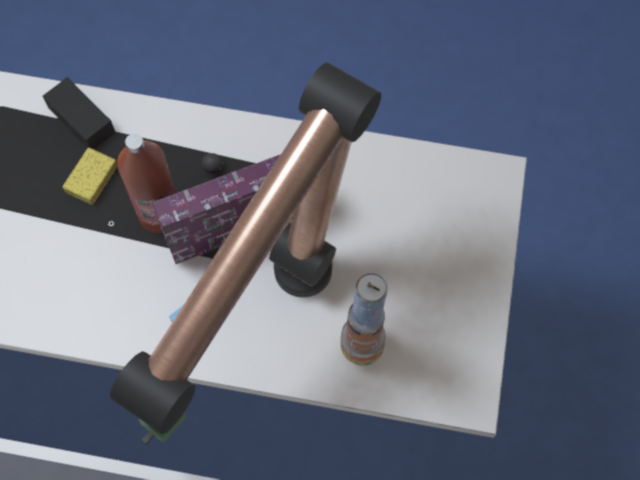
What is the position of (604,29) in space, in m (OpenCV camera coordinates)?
(0.950, -0.703, 3.194)

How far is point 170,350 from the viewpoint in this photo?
1447mm

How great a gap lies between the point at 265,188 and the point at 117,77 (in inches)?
70.72

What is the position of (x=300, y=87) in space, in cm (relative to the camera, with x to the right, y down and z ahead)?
(-6.3, -49.4, 309.8)

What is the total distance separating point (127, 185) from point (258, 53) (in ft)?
4.84

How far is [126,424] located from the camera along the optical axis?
2.68m

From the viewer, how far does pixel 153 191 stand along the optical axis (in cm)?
178.0

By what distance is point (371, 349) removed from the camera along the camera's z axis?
70.51 inches

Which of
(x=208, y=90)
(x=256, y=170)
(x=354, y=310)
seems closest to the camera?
(x=354, y=310)

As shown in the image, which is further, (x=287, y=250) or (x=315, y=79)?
(x=287, y=250)

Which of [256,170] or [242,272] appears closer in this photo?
[242,272]

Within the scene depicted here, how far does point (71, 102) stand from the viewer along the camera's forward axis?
6.582 feet

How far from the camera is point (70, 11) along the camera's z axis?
3.20 metres

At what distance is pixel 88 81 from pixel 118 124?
1130 mm

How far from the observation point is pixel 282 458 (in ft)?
8.68

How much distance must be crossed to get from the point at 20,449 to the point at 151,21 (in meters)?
1.96

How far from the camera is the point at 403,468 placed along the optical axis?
2.64 meters
